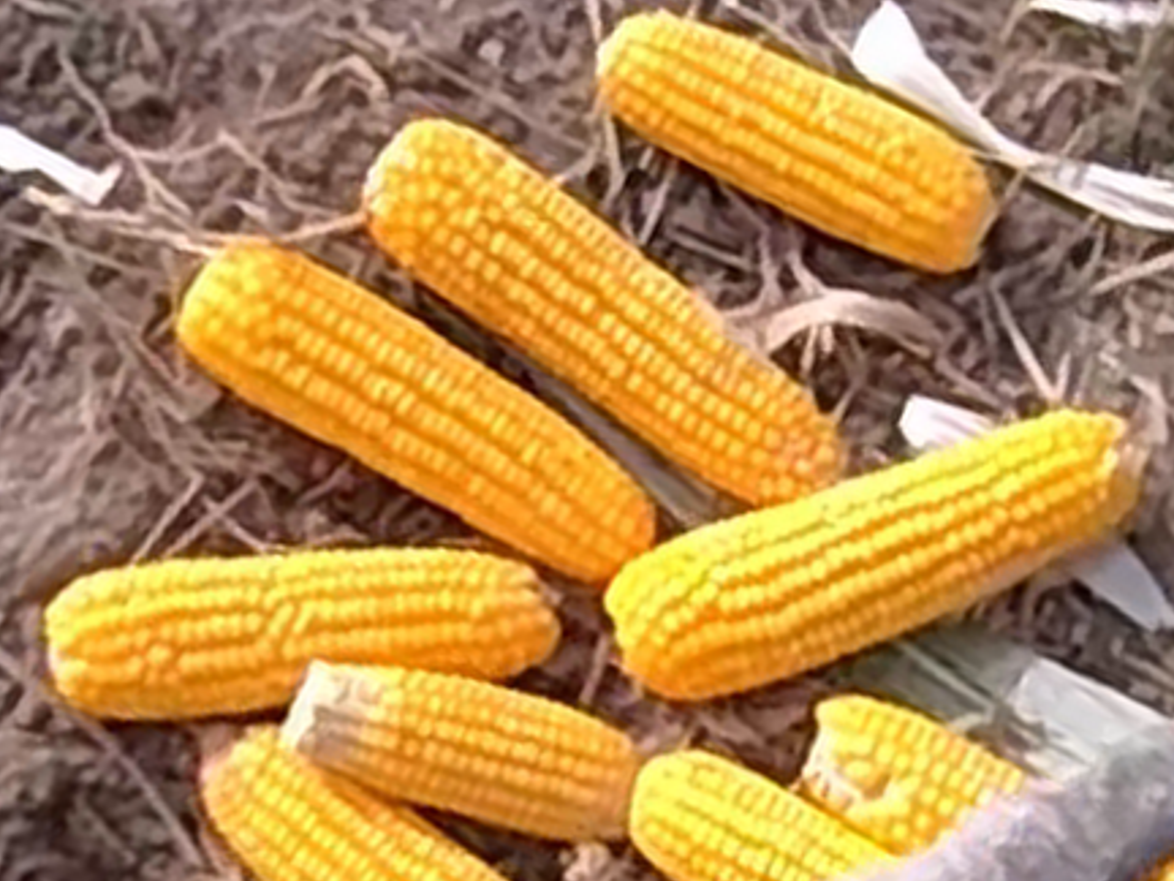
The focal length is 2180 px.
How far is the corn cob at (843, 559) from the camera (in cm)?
75.7
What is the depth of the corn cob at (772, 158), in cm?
81.1
